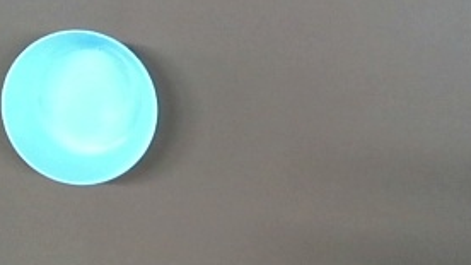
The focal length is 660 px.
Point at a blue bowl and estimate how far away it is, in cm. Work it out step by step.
Location: (82, 106)
Opposite edges: (0, 107), (157, 107)
Span in the image = 157 - 0 = 157 px
Physical span ~ 12.1 cm
Depth = focal length * physical span / span in the image = 660 * 12.1 / 157 = 50.9 cm
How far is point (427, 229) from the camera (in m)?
0.551
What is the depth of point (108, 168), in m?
0.521
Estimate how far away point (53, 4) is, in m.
0.532
